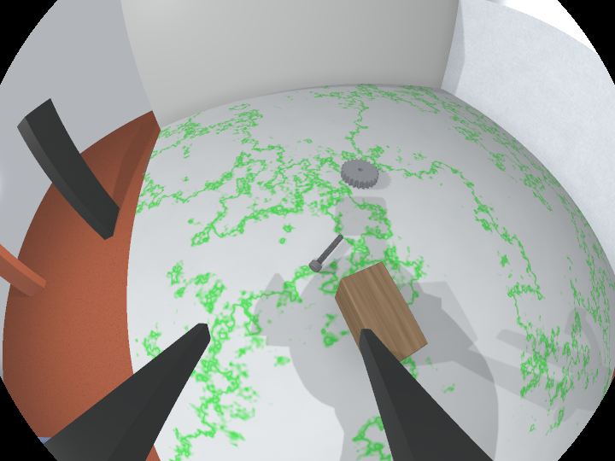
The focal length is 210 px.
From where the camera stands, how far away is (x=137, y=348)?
0.460 ft

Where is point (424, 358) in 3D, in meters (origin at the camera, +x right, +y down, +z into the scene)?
(0.102, 0.111, 0.140)

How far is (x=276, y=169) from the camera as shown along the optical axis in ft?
0.919

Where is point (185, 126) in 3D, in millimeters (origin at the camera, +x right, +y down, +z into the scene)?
(-284, -242, 397)

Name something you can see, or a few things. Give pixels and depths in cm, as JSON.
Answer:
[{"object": "block", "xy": [379, 311], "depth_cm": 12.6}, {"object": "bolt", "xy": [317, 264], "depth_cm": 18.6}, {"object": "gear", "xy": [360, 173], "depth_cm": 25.5}]

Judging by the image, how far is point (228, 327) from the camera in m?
0.162

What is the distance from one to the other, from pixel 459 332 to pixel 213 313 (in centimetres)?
23.2

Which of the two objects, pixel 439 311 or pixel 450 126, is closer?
pixel 439 311

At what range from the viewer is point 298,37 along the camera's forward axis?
0.389 m

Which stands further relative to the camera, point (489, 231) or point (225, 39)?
point (225, 39)

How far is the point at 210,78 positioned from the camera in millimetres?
398

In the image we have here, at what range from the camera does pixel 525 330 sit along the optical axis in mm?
132

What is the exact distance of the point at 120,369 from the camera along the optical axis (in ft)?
2.181

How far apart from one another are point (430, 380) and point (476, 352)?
0.059m

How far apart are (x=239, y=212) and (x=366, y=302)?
0.568ft

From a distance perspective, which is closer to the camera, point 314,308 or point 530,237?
point 314,308

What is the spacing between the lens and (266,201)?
246mm

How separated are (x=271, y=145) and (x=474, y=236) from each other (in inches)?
12.76
